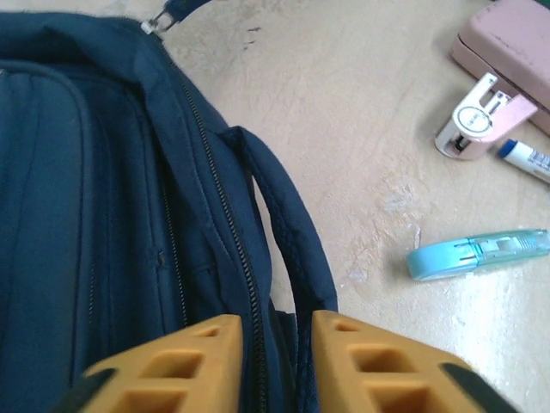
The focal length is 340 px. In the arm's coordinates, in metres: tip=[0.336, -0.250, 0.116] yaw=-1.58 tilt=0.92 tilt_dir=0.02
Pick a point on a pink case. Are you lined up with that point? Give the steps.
Pink case: at (503, 42)
Going straight down, the gripper lands at: (279, 348)
Offset right in the picture ~ 0.163 m
Offset up in the picture ~ 0.202 m
Picture right, in the arm's axes = (cos(yaw), sin(yaw)) = (cos(-1.58), sin(-1.58)) = (-0.009, -1.000)
Picture up, in the arm's axes = (-sin(yaw), cos(yaw)) = (1.000, -0.009)
Move = offset right * picture right + offset up * picture up = 0.163 * (-0.009, -1.000) + 0.202 * (1.000, -0.009) = (0.201, -0.165) m
New position = tip + move = (0.336, -0.250) + (0.201, -0.165) = (0.537, -0.415) m
Distance to move = sqrt(0.201**2 + (-0.165)**2) = 0.260 m
Lined up (within 0.02 m)? 0.260 >= 0.02, so no
